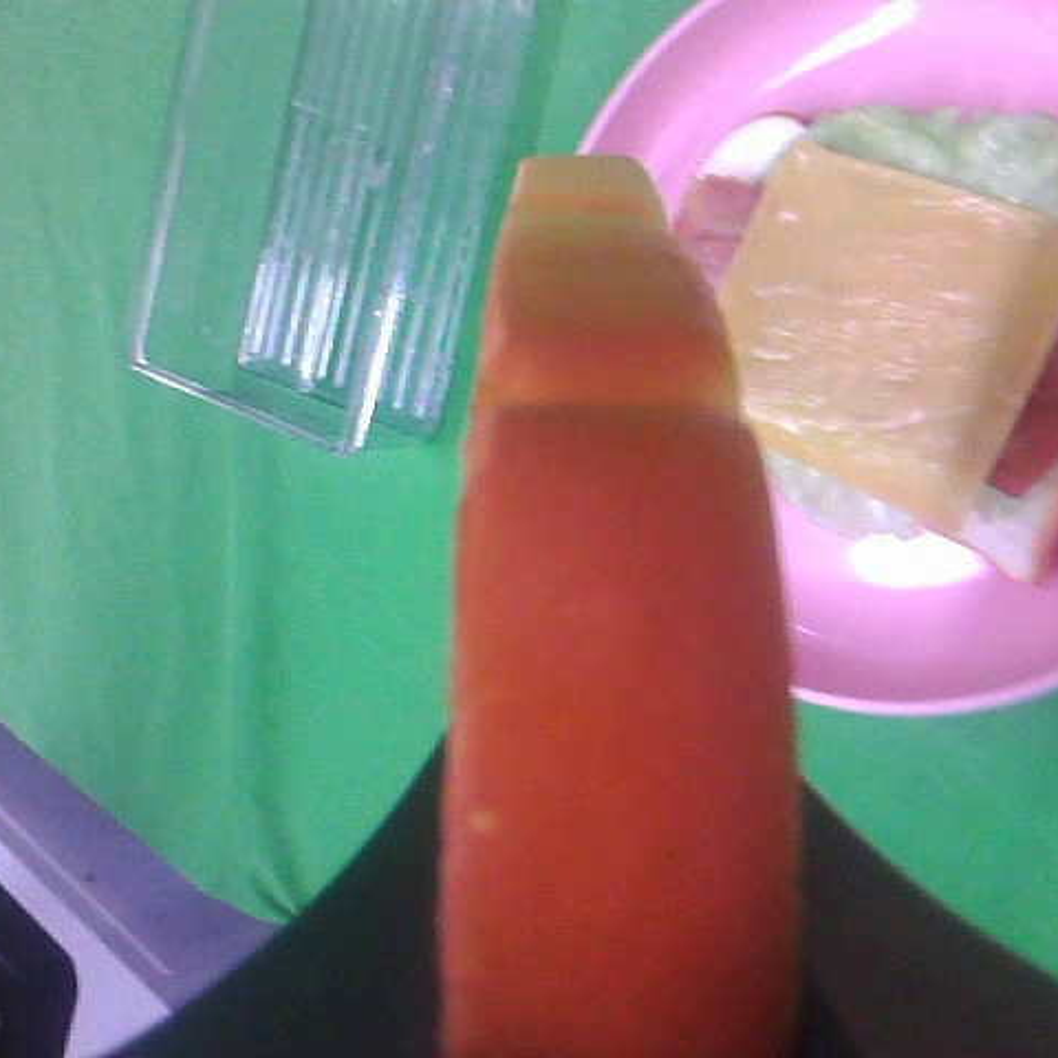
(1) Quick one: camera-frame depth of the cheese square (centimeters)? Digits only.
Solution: 28.0
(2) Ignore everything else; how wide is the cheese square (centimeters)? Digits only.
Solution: 8.4
